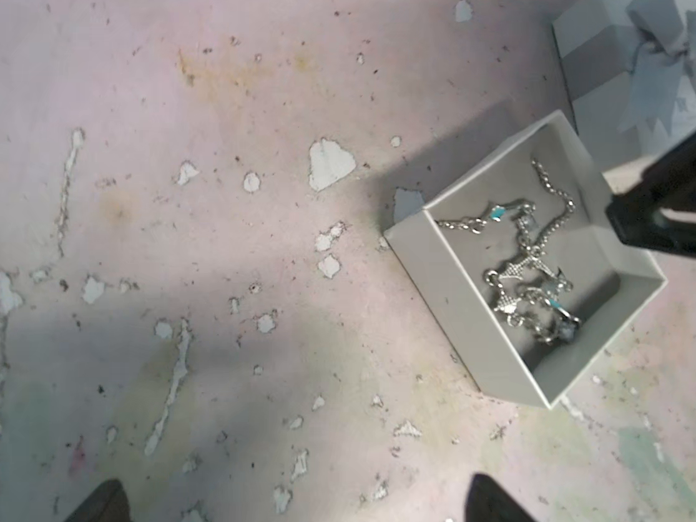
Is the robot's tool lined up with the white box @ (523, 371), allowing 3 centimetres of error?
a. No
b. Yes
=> a.
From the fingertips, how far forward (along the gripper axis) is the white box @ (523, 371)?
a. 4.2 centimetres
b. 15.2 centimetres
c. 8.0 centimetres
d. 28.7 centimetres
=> a.
